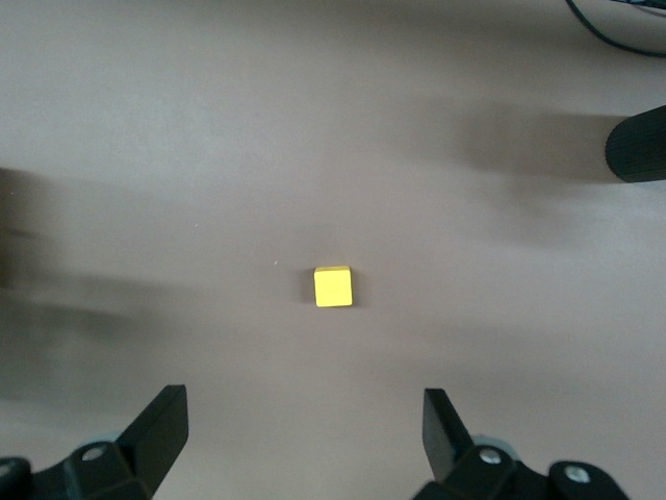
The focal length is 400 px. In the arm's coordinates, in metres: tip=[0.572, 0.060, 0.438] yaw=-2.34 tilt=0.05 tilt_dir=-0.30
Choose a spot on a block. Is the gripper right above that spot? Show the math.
Block: at (333, 286)
Spot straight below the gripper: (331, 275)
Error right in the image ≈ 0.002 m
Error up in the image ≈ -0.016 m
Image right, in the arm's axes = (cos(yaw), sin(yaw)) = (cos(-2.34), sin(-2.34)) = (-0.696, -0.718)
Image up, in the arm's axes = (-sin(yaw), cos(yaw)) = (0.718, -0.696)
Move = error right × image right + error up × image up = 0.002 × (-0.696, -0.718) + (-0.016) × (0.718, -0.696) = (-0.013, 0.010) m
Goal = tip + move = (0.572, 0.060) + (-0.013, 0.010) = (0.559, 0.070) m
Length of the move = √((-0.013)² + 0.010²) = 0.016 m
Lined up (within 0.02 m)? 0.016 < 0.02, so yes
